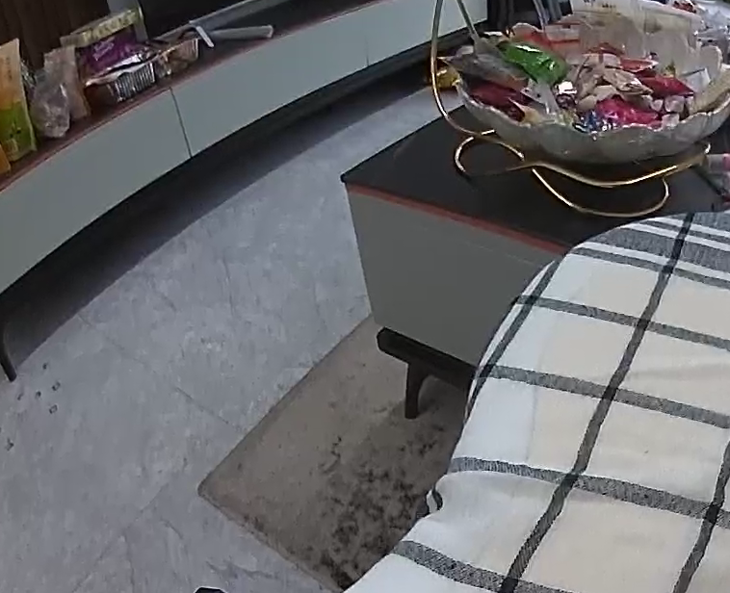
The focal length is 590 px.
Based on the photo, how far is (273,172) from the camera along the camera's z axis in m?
1.632

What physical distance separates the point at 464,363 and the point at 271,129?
1.115m

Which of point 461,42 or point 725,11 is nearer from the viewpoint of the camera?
point 461,42

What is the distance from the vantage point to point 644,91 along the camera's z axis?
1.624 feet

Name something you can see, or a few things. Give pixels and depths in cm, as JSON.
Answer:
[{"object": "coffee table", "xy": [456, 206], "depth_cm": 56.1}]

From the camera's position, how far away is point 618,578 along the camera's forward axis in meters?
0.180

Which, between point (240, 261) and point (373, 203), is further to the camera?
point (240, 261)

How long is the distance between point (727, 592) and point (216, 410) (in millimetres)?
896

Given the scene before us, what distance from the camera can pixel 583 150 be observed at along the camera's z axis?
0.466 meters

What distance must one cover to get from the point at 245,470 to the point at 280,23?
126.4cm

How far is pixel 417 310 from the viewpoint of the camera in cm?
68.0

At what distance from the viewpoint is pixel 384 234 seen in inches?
25.28

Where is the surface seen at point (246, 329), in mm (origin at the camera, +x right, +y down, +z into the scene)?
(-228, 57, 1120)

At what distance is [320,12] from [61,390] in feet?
4.000

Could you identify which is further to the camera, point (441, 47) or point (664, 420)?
point (441, 47)

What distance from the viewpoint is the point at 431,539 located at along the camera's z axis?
21.0 cm

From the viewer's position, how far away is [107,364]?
3.725 feet

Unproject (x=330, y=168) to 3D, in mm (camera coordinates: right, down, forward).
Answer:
(-101, -348, 1594)
